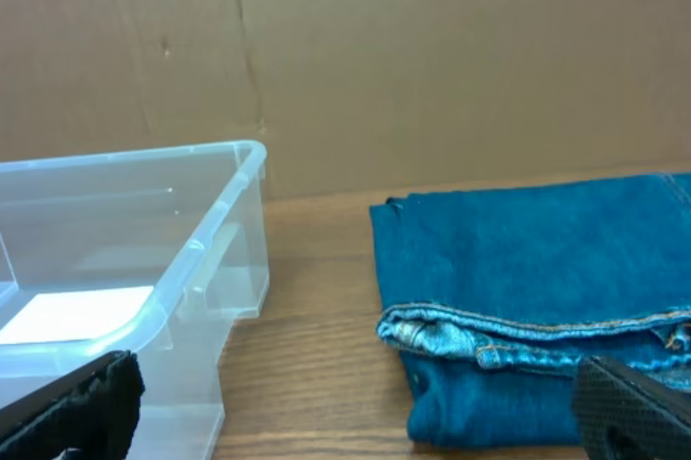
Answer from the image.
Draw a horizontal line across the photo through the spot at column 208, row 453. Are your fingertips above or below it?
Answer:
Above.
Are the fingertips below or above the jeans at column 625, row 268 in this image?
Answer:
Below.
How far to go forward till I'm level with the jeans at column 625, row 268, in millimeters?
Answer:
~215 millimeters.
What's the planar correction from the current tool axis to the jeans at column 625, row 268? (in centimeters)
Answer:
Right 19.3 centimeters and down 10.8 centimeters.
